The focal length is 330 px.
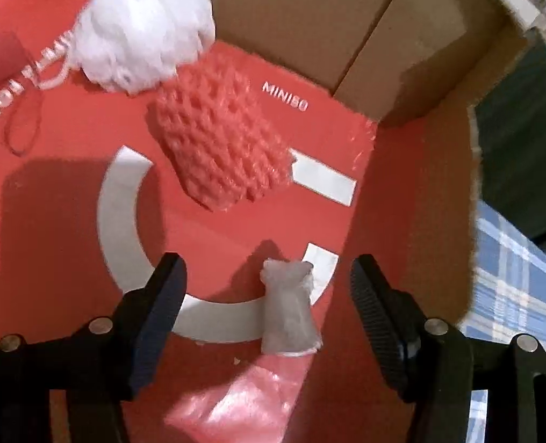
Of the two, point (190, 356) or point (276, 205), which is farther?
point (276, 205)

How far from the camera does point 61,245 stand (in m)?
0.143

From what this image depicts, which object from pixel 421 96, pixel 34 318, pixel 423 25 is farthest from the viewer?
pixel 421 96

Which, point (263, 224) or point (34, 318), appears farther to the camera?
point (263, 224)

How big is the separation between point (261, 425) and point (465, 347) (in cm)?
11.5

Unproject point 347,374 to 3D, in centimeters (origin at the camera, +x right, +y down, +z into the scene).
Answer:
(3.7, 7.8, 15.1)

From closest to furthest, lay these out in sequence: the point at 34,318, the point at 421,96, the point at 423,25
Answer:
the point at 34,318, the point at 423,25, the point at 421,96

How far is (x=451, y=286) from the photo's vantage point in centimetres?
12.5

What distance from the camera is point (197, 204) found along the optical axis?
17.5cm

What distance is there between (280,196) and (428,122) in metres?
0.119

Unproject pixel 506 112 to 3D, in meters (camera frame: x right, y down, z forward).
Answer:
(0.655, -0.277, 0.718)

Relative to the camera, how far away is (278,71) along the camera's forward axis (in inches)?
9.03

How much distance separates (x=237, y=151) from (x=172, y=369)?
10.7 centimetres

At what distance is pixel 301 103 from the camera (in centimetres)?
22.6

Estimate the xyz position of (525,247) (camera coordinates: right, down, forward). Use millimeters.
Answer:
(247, 36, 257)

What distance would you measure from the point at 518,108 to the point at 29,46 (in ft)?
3.231

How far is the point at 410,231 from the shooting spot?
17.6 centimetres

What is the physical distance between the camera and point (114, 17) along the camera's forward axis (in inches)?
5.41

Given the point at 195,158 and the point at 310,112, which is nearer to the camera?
the point at 195,158

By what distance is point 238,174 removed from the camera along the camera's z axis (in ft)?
0.481

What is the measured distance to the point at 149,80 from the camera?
0.564ft

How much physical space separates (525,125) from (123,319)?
88.8 centimetres

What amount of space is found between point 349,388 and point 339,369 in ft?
0.041
